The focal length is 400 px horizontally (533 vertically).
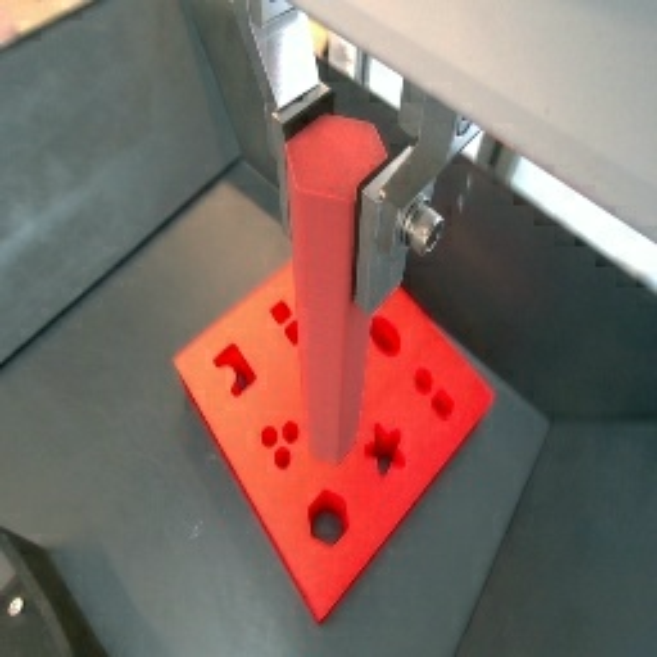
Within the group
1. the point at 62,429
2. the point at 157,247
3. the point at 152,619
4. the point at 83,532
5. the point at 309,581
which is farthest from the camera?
the point at 157,247

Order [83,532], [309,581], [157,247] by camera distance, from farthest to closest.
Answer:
[157,247], [83,532], [309,581]

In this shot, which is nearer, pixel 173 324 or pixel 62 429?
pixel 62 429

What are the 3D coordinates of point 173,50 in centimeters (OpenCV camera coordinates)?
(-20.4, -28.9, 54.9)

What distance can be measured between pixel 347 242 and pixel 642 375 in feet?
1.212

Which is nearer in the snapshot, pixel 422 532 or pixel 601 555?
pixel 601 555

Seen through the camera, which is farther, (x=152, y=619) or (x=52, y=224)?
(x=52, y=224)

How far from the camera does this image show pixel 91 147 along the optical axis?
0.494m

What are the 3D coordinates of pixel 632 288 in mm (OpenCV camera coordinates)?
(264, -25, 336)

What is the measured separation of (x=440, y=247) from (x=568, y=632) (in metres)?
0.287

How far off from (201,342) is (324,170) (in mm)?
322

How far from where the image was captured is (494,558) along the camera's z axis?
0.385m

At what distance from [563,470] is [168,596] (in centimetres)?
38.9

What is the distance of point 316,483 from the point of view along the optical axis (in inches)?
14.08

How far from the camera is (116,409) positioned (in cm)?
43.4

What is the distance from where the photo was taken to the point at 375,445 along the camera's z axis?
1.314ft

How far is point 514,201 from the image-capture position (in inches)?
14.61

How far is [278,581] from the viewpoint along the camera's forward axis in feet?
1.213

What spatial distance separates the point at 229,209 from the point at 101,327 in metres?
0.203

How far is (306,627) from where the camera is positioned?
1.165ft

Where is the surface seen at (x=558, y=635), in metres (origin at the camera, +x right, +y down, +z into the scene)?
(0.184, 0.179, 0.308)

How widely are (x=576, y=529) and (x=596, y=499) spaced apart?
3.0 cm

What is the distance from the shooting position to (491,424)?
0.442 meters
